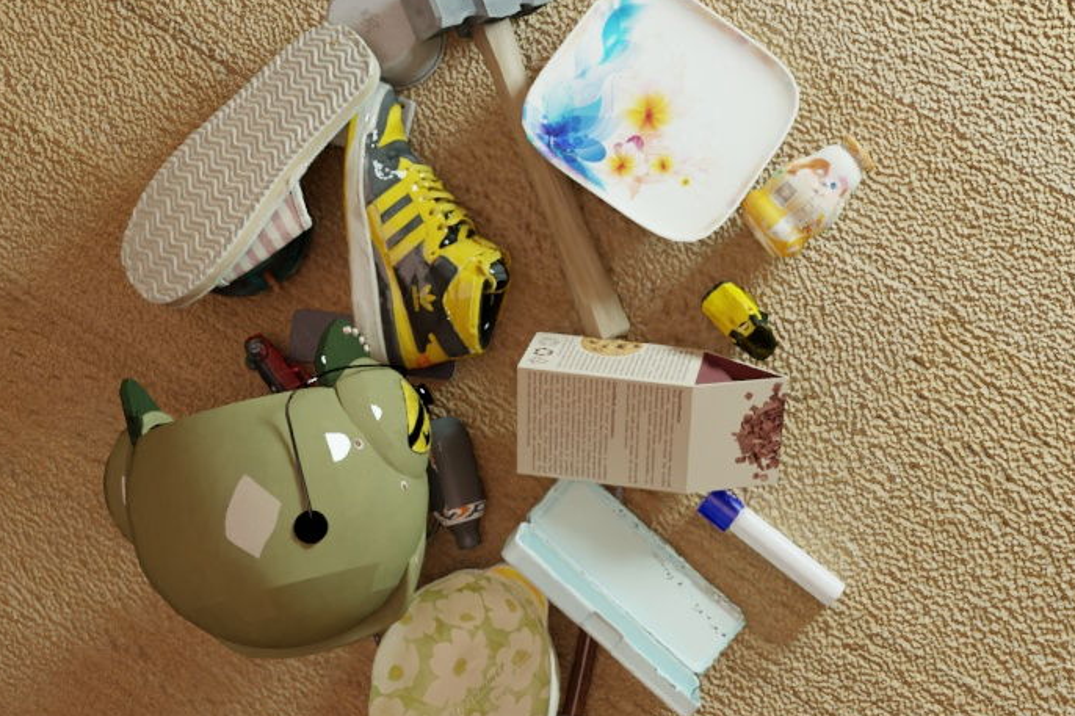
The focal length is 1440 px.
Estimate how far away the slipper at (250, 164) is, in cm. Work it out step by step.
Edge pixels: (353, 29), (136, 290)
True size parallel to the image plane: about 26.7 cm
Size in pixels = sqrt((353 - 136)^2 + (290 - 29)^2) = 339 px
Distance from the camera = focal length * true size / size in pixels = 1440 * 26.7 / 339 = 113.4 cm
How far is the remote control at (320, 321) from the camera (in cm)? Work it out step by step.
Edge pixels: (287, 344), (455, 364)
True size parallel to the image plane: about 14.4 cm
Size in pixels = sqrt((455 - 287)^2 + (364 - 344)^2) = 169 px
Distance from the camera = focal length * true size / size in pixels = 1440 * 14.4 / 169 = 122.7 cm
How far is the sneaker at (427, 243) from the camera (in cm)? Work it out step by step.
Edge pixels: (385, 83), (407, 369)
True size parallel to the image plane: about 23.3 cm
Size in pixels = sqrt((407 - 385)^2 + (369 - 83)^2) = 287 px
Distance from the camera = focal length * true size / size in pixels = 1440 * 23.3 / 287 = 116.9 cm
